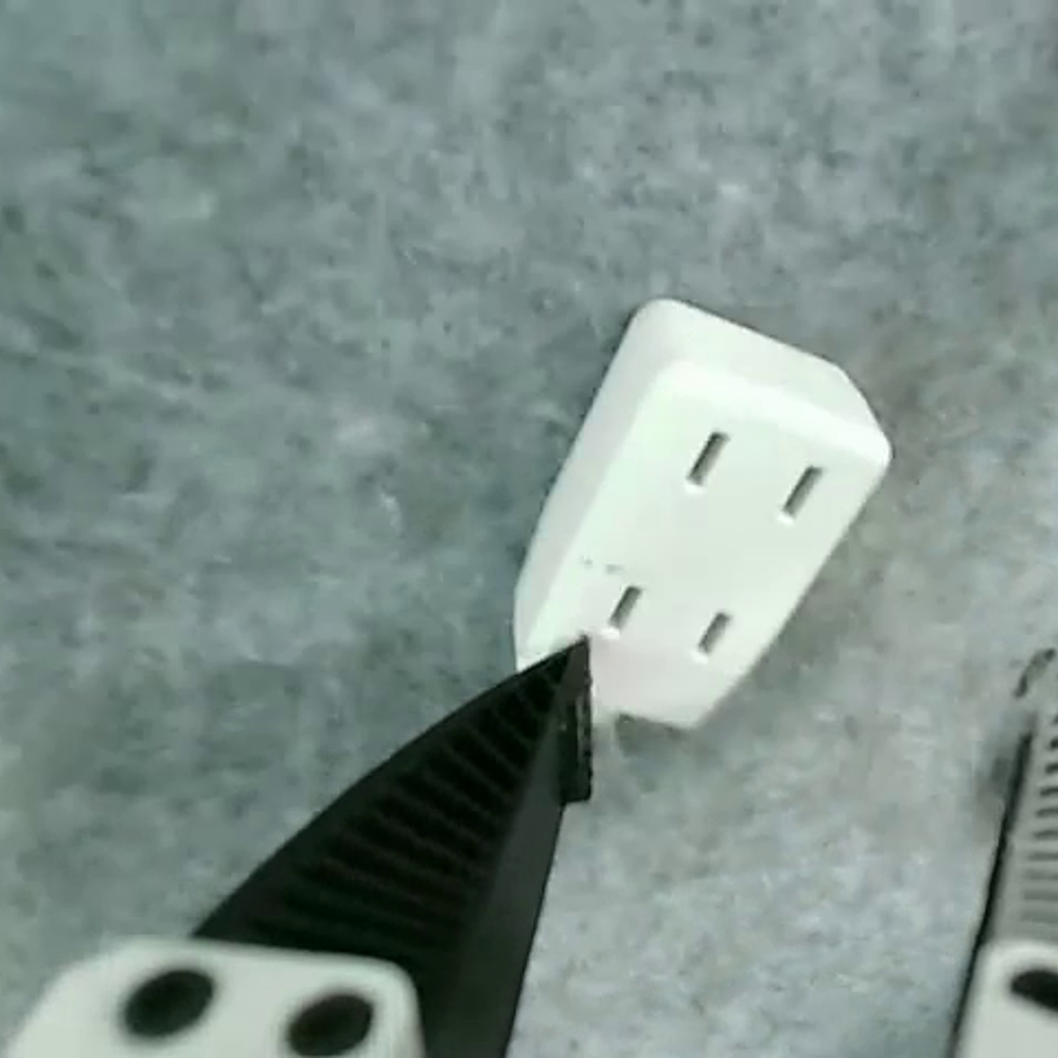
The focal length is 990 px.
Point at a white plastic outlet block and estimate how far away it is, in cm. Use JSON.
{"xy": [704, 508], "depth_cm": 10.8}
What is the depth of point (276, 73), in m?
0.096
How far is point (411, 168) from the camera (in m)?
0.103
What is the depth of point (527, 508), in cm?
12.8
